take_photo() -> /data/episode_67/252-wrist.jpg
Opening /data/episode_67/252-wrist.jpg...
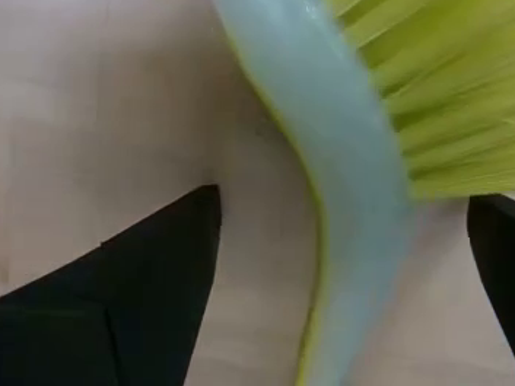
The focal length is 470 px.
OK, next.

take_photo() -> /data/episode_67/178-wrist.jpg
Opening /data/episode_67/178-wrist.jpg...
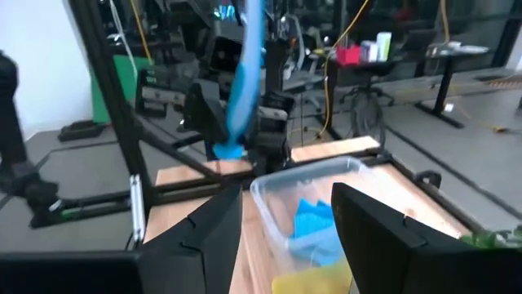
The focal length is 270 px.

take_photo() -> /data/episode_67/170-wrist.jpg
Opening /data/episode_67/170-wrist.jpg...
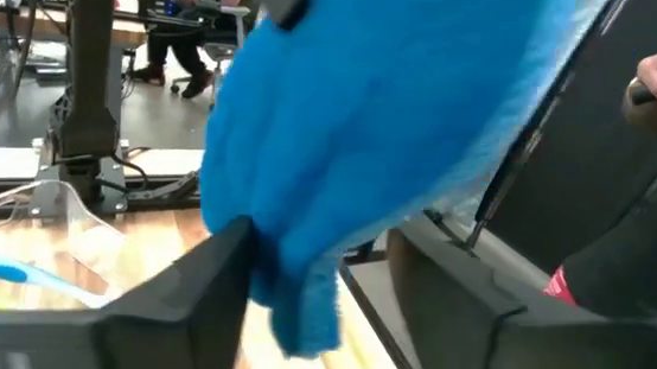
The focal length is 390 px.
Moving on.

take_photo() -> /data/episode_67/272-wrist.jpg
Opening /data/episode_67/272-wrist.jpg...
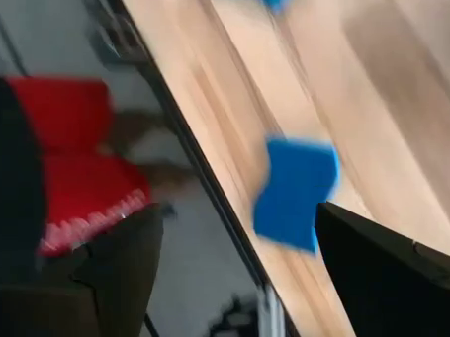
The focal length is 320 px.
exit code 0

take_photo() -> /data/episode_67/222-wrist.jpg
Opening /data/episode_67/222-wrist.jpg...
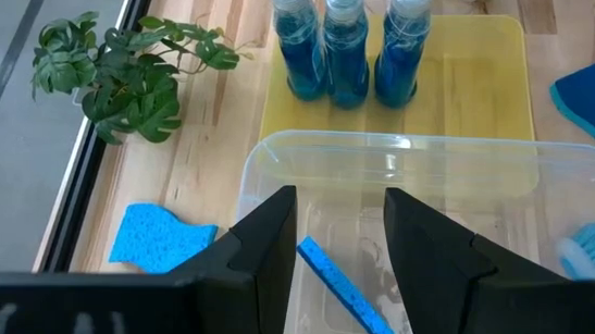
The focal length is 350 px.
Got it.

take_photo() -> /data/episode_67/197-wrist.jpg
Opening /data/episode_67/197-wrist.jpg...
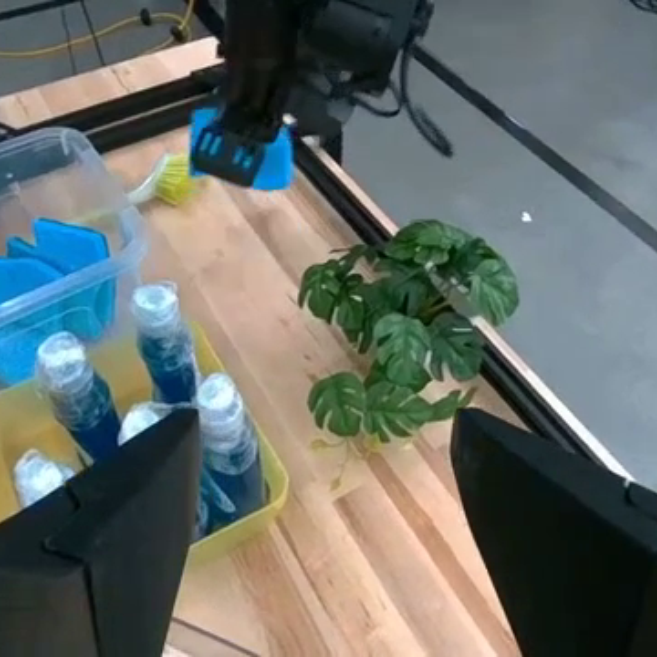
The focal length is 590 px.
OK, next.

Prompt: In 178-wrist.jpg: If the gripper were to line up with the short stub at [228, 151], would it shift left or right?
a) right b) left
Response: b

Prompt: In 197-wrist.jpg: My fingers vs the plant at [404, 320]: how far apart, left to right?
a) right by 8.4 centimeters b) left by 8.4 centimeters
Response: a

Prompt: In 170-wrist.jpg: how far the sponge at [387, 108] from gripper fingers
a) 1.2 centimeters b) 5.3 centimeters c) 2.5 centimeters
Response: b

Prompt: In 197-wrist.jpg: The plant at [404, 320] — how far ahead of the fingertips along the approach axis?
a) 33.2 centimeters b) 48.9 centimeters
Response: a

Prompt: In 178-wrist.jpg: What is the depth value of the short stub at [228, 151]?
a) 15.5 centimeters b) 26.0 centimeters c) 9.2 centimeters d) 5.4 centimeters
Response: b

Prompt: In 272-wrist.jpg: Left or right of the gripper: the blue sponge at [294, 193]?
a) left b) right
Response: b

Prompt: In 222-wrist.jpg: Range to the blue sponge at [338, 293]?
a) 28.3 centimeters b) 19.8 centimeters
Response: a

